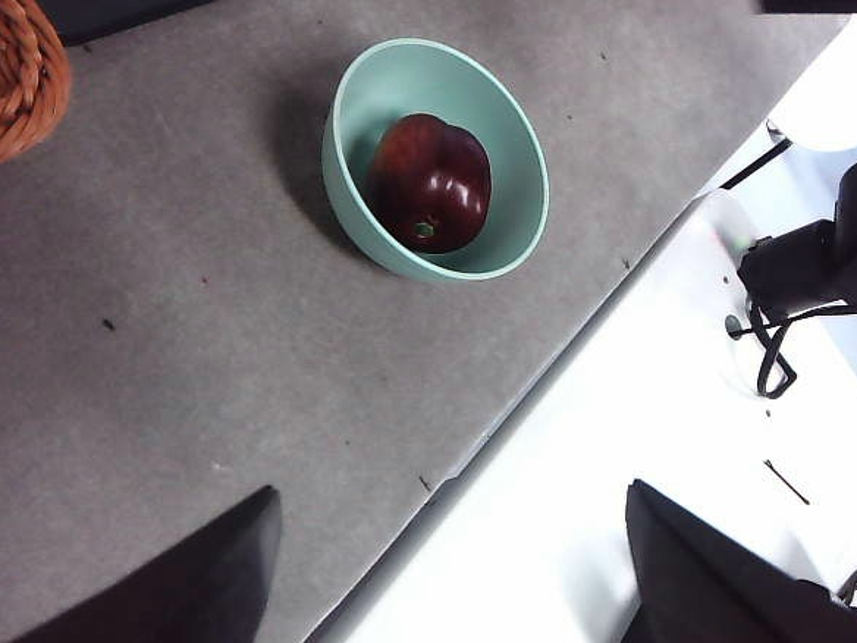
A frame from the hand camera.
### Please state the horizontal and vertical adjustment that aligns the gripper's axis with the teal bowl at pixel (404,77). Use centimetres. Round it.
The in-plane displacement from the gripper axis to the teal bowl at pixel (404,77) amounts to 3 centimetres to the left and 8 centimetres up.

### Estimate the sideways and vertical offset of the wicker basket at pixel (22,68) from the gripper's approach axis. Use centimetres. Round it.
You'd move 14 centimetres to the left and 8 centimetres up.

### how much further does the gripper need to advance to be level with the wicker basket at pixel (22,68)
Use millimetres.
About 126 millimetres, forward only.

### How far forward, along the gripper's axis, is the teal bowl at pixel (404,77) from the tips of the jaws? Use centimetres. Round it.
Close to 26 centimetres.

